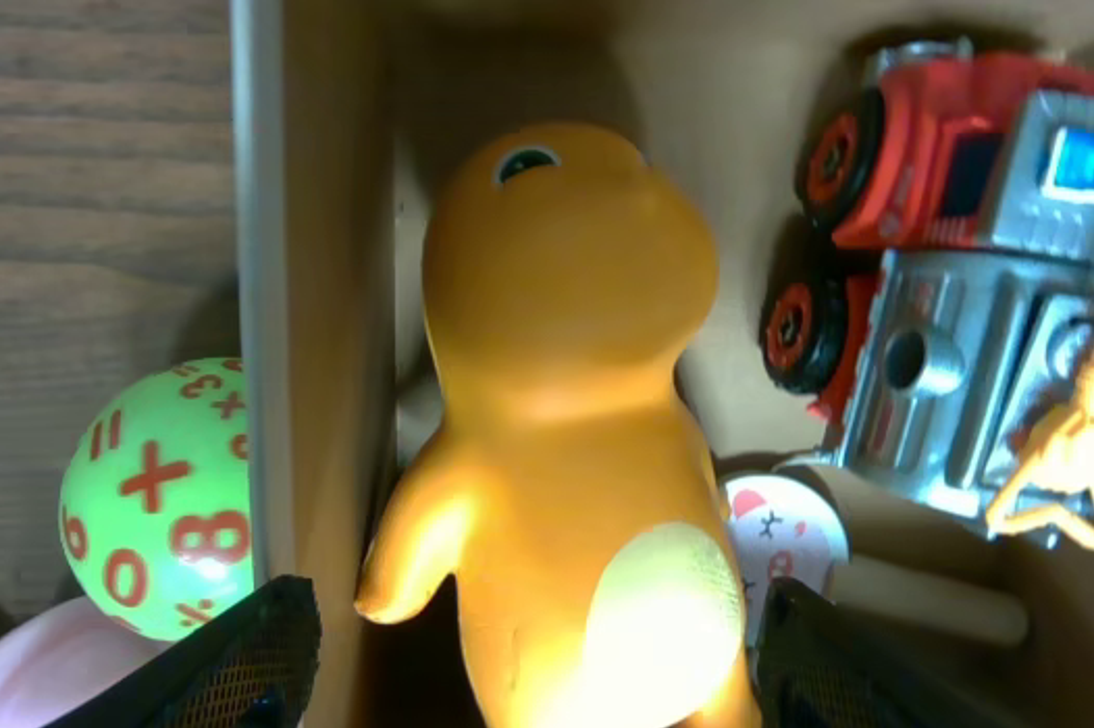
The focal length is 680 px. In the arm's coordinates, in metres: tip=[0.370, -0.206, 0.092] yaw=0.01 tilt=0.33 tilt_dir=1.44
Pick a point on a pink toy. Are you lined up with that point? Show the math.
Pink toy: pixel (44, 677)
Where the gripper would land: (512, 539)
Gap right in the picture ~ -0.112 m
Gap up in the picture ~ -0.049 m
Picture right, in the arm's axes = (cos(yaw), sin(yaw)) = (cos(0.01), sin(0.01)) = (1.000, 0.010)
Picture up, in the arm's axes = (-sin(yaw), cos(yaw)) = (-0.010, 1.000)
Move = gap right * picture right + gap up * picture up = -0.112 * (1.000, 0.010) + (-0.049) * (-0.010, 1.000) = (-0.112, -0.050) m
Goal = tip + move = (0.370, -0.206) + (-0.112, -0.050) = (0.258, -0.256) m
Distance to move = sqrt((-0.112)**2 + (-0.050)**2) = 0.123 m
Lined up (within 0.02 m)? 0.123 >= 0.02, so no
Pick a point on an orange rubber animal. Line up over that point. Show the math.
Orange rubber animal: pixel (572, 396)
Where the gripper would land: (512, 539)
Gap right in the picture ~ 0.010 m
Gap up in the picture ~ 0.026 m
Picture right, in the arm's axes = (cos(yaw), sin(yaw)) = (cos(0.01), sin(0.01)) = (1.000, 0.010)
Picture up, in the arm's axes = (-sin(yaw), cos(yaw)) = (-0.010, 1.000)
Move = gap right * picture right + gap up * picture up = 0.010 * (1.000, 0.010) + 0.026 * (-0.010, 1.000) = (0.010, 0.026) m
Goal = tip + move = (0.370, -0.206) + (0.010, 0.026) = (0.380, -0.180) m
Distance to move = sqrt(0.010**2 + 0.026**2) = 0.028 m
Lined up to begin with (within 0.02 m)? 0.028 >= 0.02, so no
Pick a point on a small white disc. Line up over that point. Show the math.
Small white disc: pixel (785, 529)
Where the gripper would land: (512, 539)
Gap right in the picture ~ 0.082 m
Gap up in the picture ~ -0.024 m
Picture right, in the arm's axes = (cos(yaw), sin(yaw)) = (cos(0.01), sin(0.01)) = (1.000, 0.010)
Picture up, in the arm's axes = (-sin(yaw), cos(yaw)) = (-0.010, 1.000)
Move = gap right * picture right + gap up * picture up = 0.082 * (1.000, 0.010) + (-0.024) * (-0.010, 1.000) = (0.082, -0.023) m
Goal = tip + move = (0.370, -0.206) + (0.082, -0.023) = (0.452, -0.229) m
Distance to move = sqrt(0.082**2 + (-0.023)**2) = 0.085 m
Lined up to begin with (within 0.02 m)? 0.085 >= 0.02, so no
